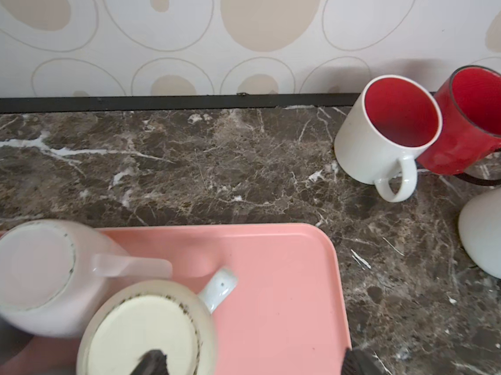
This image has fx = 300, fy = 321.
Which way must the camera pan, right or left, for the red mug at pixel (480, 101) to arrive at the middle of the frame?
Right.

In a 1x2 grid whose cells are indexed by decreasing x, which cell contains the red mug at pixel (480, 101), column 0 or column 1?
Column 0.

